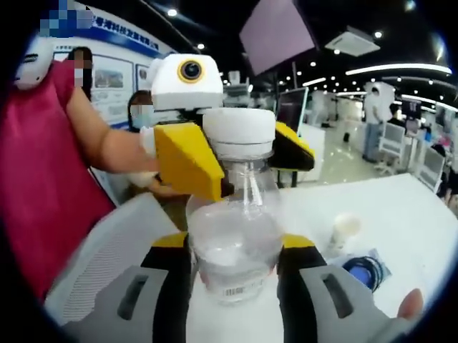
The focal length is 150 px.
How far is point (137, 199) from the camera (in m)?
0.227
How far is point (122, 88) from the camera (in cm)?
118.4
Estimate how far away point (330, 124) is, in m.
4.141
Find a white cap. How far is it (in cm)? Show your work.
Position in the image: (238, 132)
Endpoints: (239, 108), (239, 160)
Apparent span = 160 - 108 = 52 px
Actual span: about 2.4 cm
Distance = focal length * actual span / apparent span = 150 * 2.4 / 52 = 6.9 cm
